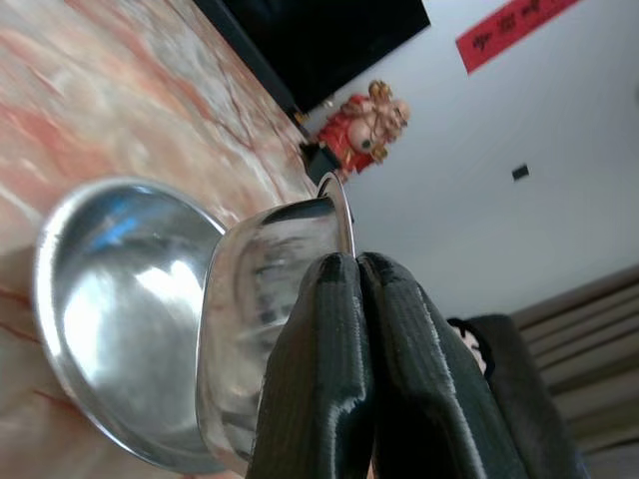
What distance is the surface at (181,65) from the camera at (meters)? Looks like 0.506m.
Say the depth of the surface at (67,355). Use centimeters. 15.2cm from the camera.
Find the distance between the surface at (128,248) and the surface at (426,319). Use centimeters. 21.1cm
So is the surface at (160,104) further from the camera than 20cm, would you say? yes
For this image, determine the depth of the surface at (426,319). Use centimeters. Its depth is about 6.7cm.
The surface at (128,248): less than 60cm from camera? yes
